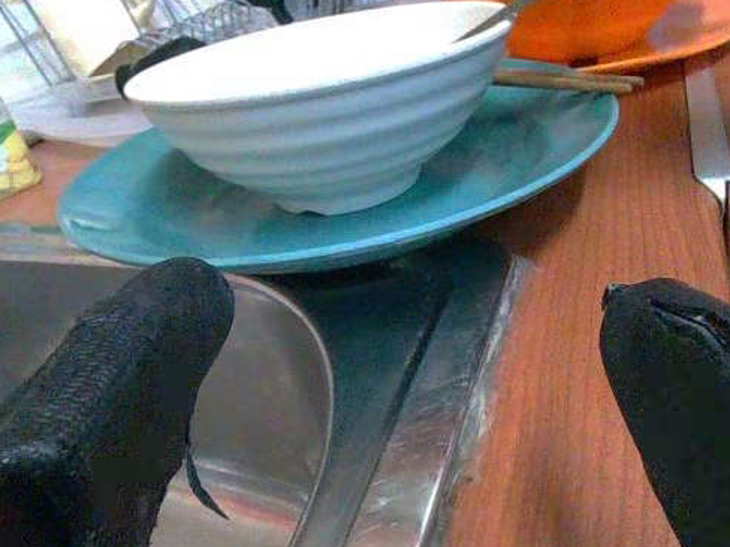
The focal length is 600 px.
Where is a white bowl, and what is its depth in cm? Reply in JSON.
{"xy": [320, 115], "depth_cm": 19.1}
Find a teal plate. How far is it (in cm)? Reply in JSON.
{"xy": [141, 206], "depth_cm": 26.3}
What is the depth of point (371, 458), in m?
0.158
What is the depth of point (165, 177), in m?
0.290
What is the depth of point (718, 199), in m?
0.239
